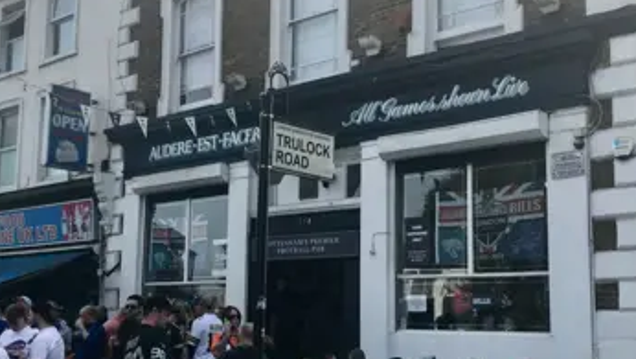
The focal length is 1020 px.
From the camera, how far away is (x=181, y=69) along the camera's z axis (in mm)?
16793

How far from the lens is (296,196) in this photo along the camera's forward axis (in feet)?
46.9

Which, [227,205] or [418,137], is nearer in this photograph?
[418,137]

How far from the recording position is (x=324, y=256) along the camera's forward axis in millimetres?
13829

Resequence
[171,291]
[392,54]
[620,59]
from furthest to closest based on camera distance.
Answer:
[171,291] > [392,54] > [620,59]

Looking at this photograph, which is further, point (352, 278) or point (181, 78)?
point (181, 78)

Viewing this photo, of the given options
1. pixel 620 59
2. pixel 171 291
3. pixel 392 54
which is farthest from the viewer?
pixel 171 291

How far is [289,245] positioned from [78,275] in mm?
5929

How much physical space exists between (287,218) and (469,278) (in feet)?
10.1

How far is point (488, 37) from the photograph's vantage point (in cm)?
1250

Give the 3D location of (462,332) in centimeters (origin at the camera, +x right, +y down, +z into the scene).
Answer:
(168, 178, 1217)

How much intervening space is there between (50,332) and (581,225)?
568 cm

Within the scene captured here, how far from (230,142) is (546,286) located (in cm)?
554

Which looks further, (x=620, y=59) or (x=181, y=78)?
(x=181, y=78)

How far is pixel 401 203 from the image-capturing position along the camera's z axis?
13205 millimetres

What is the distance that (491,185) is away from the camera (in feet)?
40.4

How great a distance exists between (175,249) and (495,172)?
6.11 m

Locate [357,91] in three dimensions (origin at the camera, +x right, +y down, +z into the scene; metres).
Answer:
(0.52, -1.17, 13.56)

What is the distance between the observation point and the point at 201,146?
51.5ft

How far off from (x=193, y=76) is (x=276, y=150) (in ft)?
35.4

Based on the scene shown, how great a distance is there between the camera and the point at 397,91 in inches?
517

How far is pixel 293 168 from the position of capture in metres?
6.22

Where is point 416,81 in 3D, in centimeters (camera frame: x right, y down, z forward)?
(123, -123, 1289)
